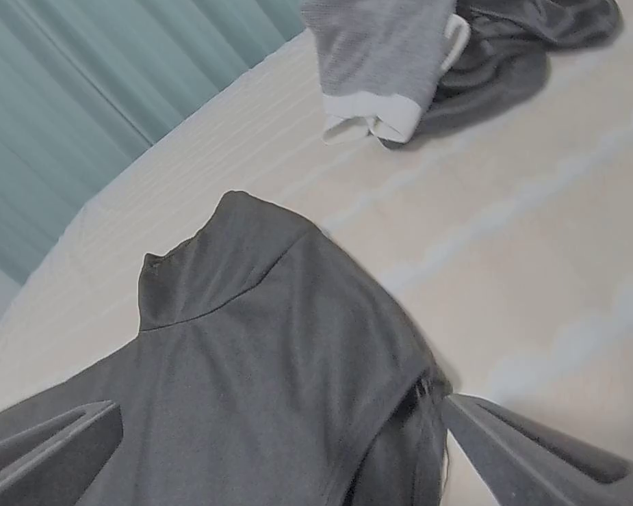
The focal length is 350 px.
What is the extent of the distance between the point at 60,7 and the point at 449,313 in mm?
1826

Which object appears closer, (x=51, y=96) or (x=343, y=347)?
(x=343, y=347)

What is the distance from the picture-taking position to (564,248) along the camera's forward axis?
0.473ft

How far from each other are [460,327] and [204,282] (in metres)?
0.20

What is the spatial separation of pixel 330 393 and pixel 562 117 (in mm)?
207

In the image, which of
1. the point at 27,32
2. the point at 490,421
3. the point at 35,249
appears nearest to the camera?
the point at 490,421

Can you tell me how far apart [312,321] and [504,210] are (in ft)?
0.39

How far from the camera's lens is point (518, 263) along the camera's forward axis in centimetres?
15.4

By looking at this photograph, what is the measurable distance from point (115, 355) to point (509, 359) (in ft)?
1.04

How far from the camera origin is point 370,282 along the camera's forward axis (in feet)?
0.62

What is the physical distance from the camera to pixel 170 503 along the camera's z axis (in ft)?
0.52

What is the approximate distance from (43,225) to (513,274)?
7.760 feet

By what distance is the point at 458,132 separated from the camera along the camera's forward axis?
238 mm

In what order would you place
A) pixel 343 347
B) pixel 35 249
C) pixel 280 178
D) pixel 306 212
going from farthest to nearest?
pixel 35 249 → pixel 280 178 → pixel 306 212 → pixel 343 347

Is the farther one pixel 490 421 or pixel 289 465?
pixel 289 465

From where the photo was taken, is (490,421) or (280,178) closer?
(490,421)

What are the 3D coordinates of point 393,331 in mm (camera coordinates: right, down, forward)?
(35, 35, 160)

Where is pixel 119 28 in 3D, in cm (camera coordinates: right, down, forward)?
(-81.9, -95.4, 118.7)

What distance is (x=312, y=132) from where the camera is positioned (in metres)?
0.39

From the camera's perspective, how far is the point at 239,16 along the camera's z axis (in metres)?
1.24

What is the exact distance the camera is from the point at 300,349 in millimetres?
186

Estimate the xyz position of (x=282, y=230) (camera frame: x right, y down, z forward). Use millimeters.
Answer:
(-25, -16, 262)

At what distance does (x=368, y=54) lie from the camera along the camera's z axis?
0.30 m
